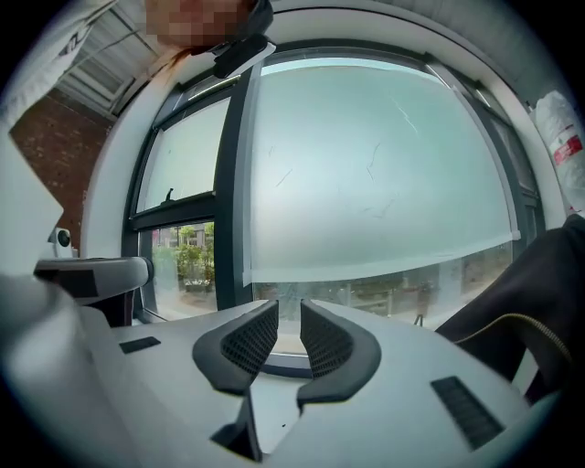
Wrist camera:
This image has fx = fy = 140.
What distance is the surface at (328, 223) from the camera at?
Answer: 48.5 centimetres
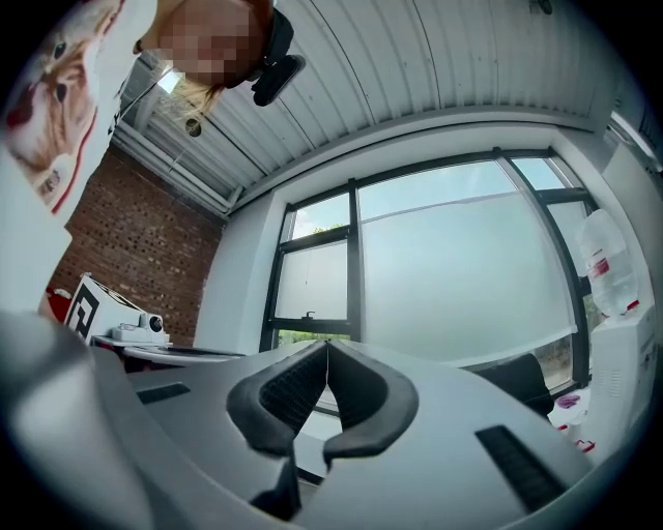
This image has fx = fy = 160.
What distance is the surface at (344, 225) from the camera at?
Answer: 157.8 centimetres
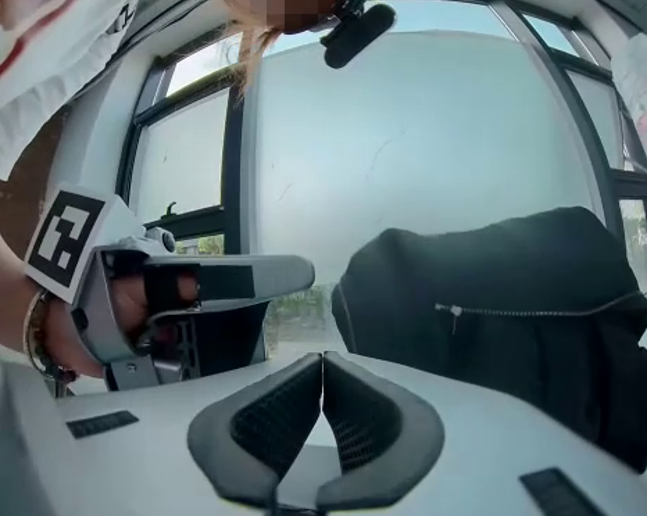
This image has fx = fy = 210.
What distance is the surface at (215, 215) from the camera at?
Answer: 77.3 centimetres
